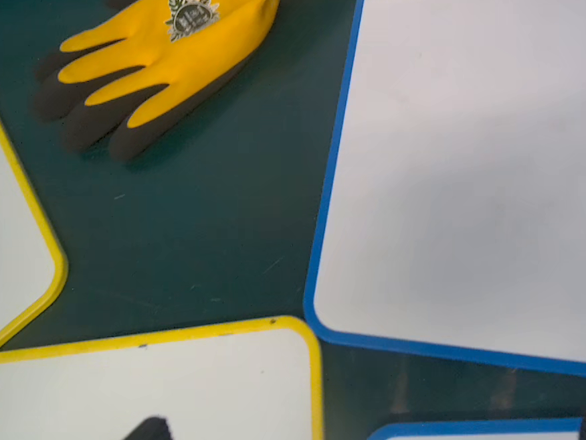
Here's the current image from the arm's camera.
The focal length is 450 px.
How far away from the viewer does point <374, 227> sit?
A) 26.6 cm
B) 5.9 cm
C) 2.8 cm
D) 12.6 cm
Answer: A) 26.6 cm
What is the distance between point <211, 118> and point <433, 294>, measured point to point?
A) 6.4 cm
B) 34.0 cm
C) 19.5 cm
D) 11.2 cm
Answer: C) 19.5 cm
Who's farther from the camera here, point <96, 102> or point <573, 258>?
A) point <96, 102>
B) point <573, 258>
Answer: A) point <96, 102>
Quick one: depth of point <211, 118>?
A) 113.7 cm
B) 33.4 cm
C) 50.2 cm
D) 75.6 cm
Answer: B) 33.4 cm
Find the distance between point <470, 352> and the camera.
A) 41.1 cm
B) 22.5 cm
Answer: B) 22.5 cm
